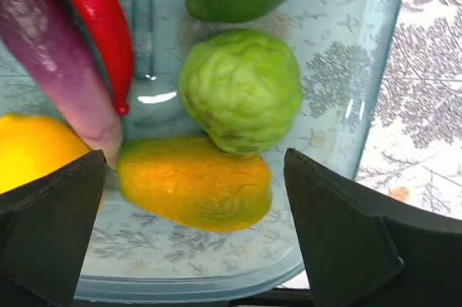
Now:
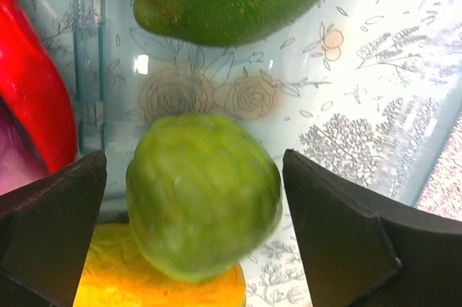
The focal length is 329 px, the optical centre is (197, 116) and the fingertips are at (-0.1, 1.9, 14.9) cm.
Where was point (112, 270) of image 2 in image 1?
[165, 156]
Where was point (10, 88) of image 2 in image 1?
[90, 14]
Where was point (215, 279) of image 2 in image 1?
[248, 159]
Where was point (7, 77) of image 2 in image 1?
[90, 7]
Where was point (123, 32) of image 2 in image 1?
out of view
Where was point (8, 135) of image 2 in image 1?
[86, 56]
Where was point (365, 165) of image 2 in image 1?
[366, 89]
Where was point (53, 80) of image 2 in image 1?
[119, 13]
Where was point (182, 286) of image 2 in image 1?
[222, 161]
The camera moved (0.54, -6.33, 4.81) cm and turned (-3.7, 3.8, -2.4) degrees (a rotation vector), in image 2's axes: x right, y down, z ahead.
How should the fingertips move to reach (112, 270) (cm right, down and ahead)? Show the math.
In image 1: (165, 156)
Lens distortion: small
Without the rotation = (165, 156) rotated by (3.7, -3.8, 2.4) degrees = (142, 133)
Disparity in y = 133 - 270 = -137 px
Pixels from centre = 133 - 116 = 17 px
Depth = (focal length * move down - pixels from centre * move ahead) / disparity = (329 * (-6.33) - 17 * 4.81) / (-137) = (-2082.57 - 81.77) / (-137) = -2164.34 / (-137) = 15.8 cm
Right of the camera = (x - centre x) * depth / focal length = (112 - 197) * 15.8 / 329 = -4.1 cm
Down from the camera = (y - centre y) * depth / focal length = (270 - 116) * 15.8 / 329 = 7.4 cm
Offset = (right, down, depth) - fingertips = (-4.1, 7.4, 15.8) - (-0.1, 1.9, 14.9) = (-4.0, 5.5, 0.9) cm
Between the fingers? no
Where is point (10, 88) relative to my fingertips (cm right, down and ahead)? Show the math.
In image 1: (90, 14)
Lens distortion: small
Without the rotation = (90, 14) rotated by (3.7, -3.8, 2.4) degrees = (68, -18)
Disparity in y = -18 - 88 = -106 px
Pixels from centre = -18 - 116 = -134 px
Depth = (focal length * move down - pixels from centre * move ahead) / disparity = (329 * (-6.33) - (-134) * 4.81) / (-106) = (-2082.57 - (-644.54)) / (-106) = -1438.03 / (-106) = 13.6 cm
Right of the camera = (x - centre x) * depth / focal length = (10 - 197) * 13.6 / 329 = -7.7 cm
Down from the camera = (y - centre y) * depth / focal length = (88 - 116) * 13.6 / 329 = -1.2 cm
Offset = (right, down, depth) - fingertips = (-7.7, -1.2, 13.6) - (-0.1, 1.9, 14.9) = (-7.6, -3.1, -1.3) cm
Between the fingers? no
